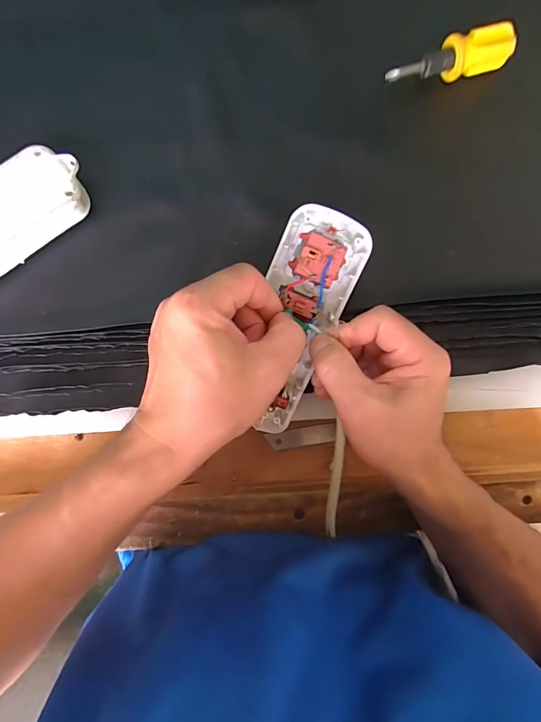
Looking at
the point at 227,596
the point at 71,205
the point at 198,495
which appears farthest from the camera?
the point at 198,495

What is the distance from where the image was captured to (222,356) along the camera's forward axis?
0.648 ft

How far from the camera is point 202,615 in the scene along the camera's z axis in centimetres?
21.8

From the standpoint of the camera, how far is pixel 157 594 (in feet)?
0.837

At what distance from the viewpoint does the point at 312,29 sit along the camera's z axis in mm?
319

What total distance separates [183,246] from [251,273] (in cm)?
8.8

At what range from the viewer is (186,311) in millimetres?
195

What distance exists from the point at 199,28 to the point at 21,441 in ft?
1.204

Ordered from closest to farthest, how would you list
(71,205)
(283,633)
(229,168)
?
(283,633)
(71,205)
(229,168)

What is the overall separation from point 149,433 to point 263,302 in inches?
3.94

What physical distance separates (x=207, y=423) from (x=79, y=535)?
0.282 feet

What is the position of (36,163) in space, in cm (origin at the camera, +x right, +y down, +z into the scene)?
(-15.7, -13.3, 25.9)

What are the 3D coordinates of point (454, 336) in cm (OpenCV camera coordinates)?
(14.2, -1.9, 29.6)

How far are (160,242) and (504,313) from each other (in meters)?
0.263

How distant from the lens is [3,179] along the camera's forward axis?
25.6 centimetres

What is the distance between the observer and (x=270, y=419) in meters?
0.289

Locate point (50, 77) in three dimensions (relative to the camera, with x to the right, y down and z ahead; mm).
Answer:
(-172, -222, 301)

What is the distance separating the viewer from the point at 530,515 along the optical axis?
32.5 centimetres

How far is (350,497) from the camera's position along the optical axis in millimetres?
314

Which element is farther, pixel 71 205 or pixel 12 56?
pixel 12 56

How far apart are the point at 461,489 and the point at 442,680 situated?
0.100 metres

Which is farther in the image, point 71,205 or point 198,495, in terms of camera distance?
point 198,495
